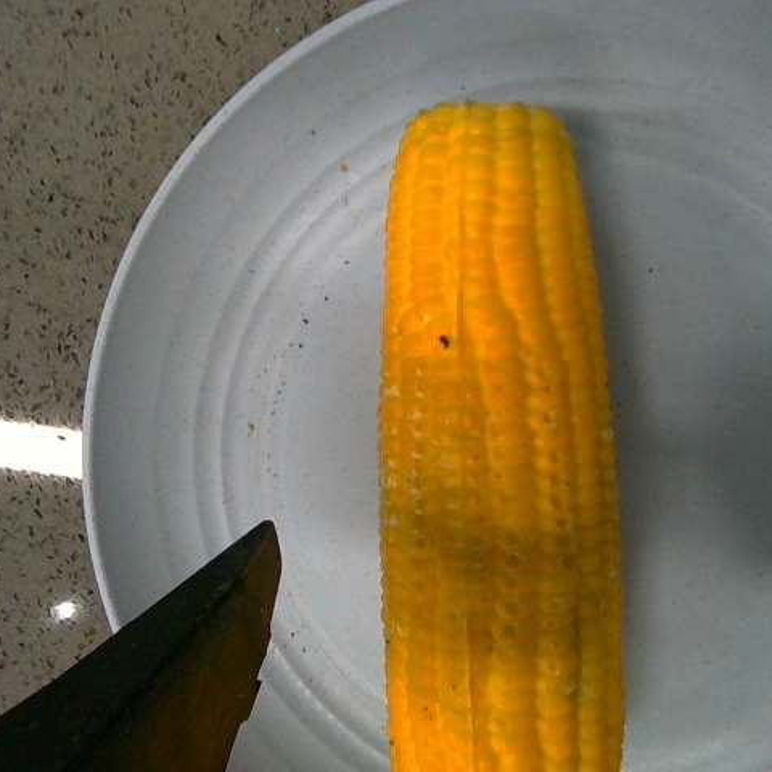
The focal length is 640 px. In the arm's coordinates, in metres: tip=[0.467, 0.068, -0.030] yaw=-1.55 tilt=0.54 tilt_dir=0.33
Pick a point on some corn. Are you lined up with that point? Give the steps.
Corn: at (499, 507)
Spot straight below the gripper: (536, 521)
Offset right in the image ≈ -0.007 m
Offset up in the image ≈ 0.003 m
Image right, in the arm's axes = (cos(yaw), sin(yaw)) = (cos(-1.55), sin(-1.55)) = (0.021, -1.000)
Image up, in the arm's axes = (-sin(yaw), cos(yaw)) = (1.000, 0.021)
Move = offset right * image right + offset up * image up = -0.007 * (0.021, -1.000) + 0.003 * (1.000, 0.021) = (0.003, 0.007) m
Goal = tip + move = (0.467, 0.068) + (0.003, 0.007) = (0.470, 0.075) m
Length of the move = sqrt(0.003^2 + 0.007^2) = 0.008 m
Lined up (within 0.02 m)? 0.008 < 0.02, so yes
